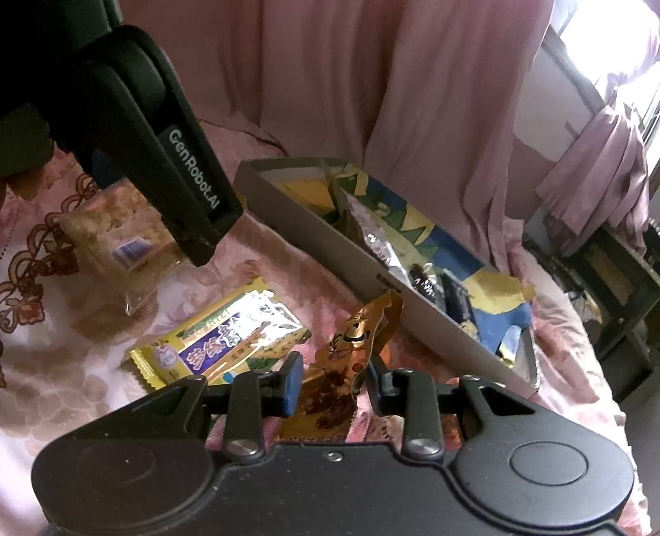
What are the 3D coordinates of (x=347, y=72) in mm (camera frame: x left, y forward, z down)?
(-26, 441, -366)

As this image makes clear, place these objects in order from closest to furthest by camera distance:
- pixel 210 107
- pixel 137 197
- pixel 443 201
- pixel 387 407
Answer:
pixel 387 407 < pixel 137 197 < pixel 210 107 < pixel 443 201

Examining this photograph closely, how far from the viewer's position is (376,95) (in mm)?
481

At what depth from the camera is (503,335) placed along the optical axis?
1.065ft

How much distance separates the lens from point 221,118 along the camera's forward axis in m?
0.40

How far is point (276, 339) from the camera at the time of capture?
184 millimetres

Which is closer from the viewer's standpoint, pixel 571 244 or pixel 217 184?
pixel 217 184

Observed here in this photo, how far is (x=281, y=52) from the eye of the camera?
1.248 ft

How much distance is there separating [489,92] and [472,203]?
0.23m

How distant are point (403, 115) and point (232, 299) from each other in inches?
19.01

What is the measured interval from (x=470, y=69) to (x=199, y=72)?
49.8cm

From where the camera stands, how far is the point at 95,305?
0.460 ft

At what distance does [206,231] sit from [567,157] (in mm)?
899

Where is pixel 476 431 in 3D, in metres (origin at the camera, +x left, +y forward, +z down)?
(-0.036, 0.064, 0.037)

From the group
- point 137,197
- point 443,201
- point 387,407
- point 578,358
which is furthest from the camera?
point 443,201

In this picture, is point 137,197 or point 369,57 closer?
point 137,197

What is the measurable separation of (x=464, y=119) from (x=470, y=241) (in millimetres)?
242

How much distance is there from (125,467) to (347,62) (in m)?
0.57

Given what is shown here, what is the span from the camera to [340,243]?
0.25m

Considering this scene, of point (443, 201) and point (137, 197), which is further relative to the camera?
point (443, 201)

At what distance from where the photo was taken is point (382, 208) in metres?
0.45

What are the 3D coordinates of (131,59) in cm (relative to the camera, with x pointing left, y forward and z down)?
(5.1, 4.9, -5.7)

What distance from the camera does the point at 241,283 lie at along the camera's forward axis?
21.5 centimetres
